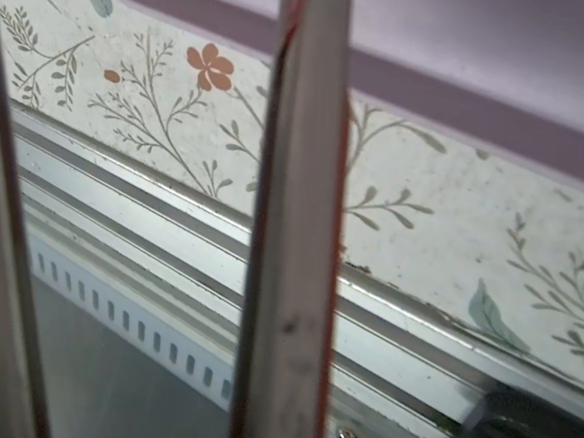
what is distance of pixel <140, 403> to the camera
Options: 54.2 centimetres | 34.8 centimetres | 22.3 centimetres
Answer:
34.8 centimetres
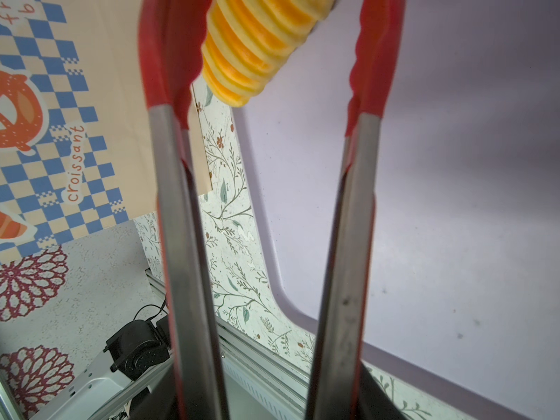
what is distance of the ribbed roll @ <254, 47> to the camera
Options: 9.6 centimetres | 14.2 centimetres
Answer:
14.2 centimetres
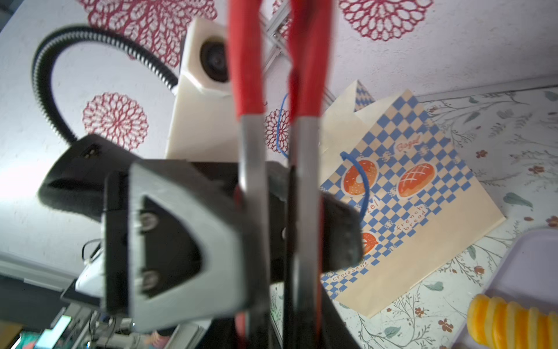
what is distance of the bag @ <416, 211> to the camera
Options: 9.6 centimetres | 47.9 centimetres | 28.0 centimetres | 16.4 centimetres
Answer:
28.0 centimetres
